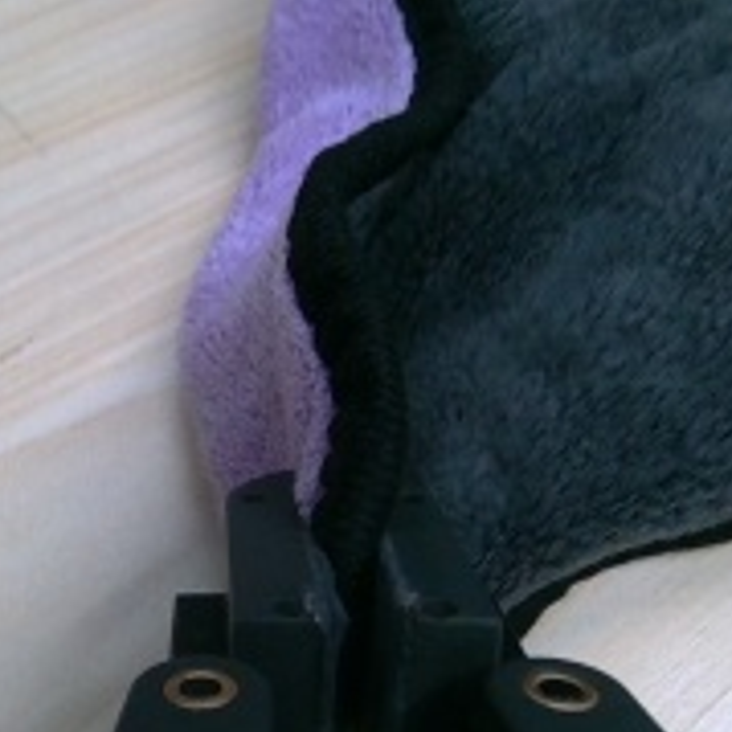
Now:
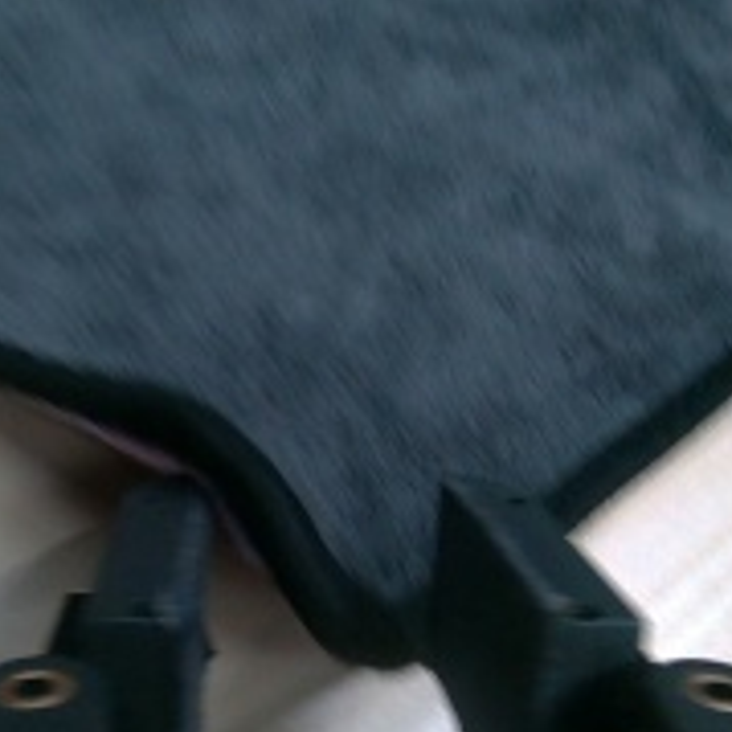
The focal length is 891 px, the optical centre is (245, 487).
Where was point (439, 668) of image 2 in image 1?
on the gripper
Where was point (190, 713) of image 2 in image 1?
on the gripper
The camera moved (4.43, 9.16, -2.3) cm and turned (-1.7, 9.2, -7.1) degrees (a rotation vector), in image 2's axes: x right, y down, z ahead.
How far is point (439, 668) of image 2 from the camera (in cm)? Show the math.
In image 1: it moves with the camera, so can't triangulate
Depth by eye ≈ 10.0 cm
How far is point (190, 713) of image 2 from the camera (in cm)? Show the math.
In image 1: it moves with the camera, so can't triangulate
Depth by eye ≈ 7.8 cm
